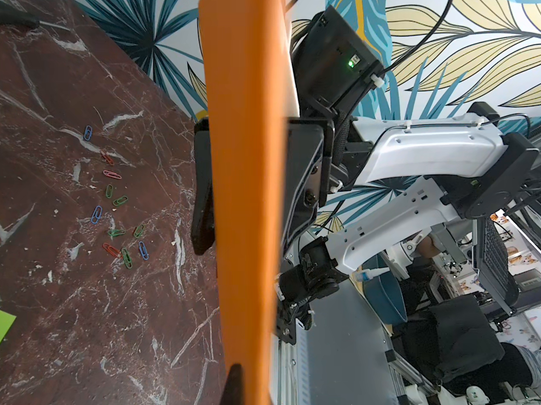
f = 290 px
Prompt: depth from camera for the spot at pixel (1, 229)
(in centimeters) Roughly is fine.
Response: 27 cm

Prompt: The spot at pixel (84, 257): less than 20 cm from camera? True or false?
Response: false

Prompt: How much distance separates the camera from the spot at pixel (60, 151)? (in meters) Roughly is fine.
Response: 0.36 m

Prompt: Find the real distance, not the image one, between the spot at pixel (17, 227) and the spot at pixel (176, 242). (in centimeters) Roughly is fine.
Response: 21 cm

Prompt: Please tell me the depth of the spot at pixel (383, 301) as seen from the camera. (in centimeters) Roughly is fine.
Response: 95 cm

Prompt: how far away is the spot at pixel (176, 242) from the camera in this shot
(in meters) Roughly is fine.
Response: 0.45 m

